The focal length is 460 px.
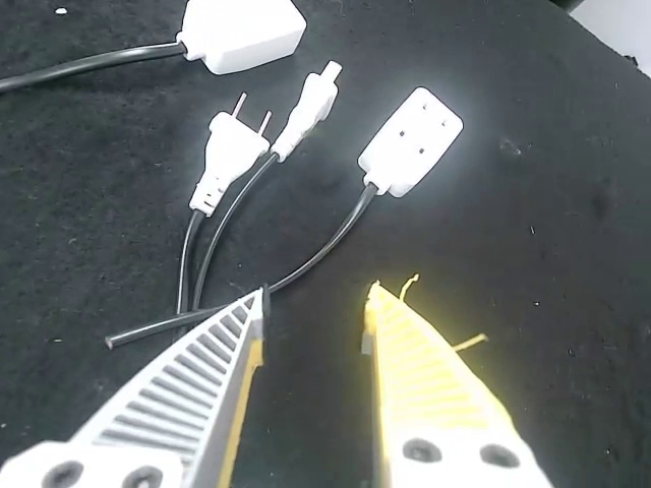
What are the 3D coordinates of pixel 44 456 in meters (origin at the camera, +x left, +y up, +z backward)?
(0.041, -0.033, -0.070)

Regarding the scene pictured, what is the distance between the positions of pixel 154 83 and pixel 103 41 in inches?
1.05

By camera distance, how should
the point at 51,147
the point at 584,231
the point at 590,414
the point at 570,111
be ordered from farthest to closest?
1. the point at 570,111
2. the point at 584,231
3. the point at 590,414
4. the point at 51,147

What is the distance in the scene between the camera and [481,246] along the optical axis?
9.04 inches

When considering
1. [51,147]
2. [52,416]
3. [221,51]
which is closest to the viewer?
[52,416]

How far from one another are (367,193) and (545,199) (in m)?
0.120

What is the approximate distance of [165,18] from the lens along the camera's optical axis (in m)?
0.207

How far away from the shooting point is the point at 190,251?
17.0 centimetres

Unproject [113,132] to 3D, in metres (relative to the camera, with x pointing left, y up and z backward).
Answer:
(0.077, 0.040, -0.178)

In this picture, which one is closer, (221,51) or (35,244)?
(35,244)

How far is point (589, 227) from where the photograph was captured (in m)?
0.266

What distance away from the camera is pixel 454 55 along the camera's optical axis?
0.277 meters

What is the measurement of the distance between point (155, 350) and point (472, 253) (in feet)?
0.496

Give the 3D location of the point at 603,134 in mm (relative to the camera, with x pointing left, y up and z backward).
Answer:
(-192, 68, -307)

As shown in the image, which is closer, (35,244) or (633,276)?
(35,244)

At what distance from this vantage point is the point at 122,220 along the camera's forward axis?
16.7 centimetres

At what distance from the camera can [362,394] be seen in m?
0.177

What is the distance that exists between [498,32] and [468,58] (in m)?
0.045

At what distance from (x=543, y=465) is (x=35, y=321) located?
0.203 metres

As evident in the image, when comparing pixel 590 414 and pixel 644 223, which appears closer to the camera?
pixel 590 414

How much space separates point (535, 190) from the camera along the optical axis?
0.260 m

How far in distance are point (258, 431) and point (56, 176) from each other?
0.374 feet

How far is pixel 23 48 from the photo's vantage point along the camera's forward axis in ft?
0.583
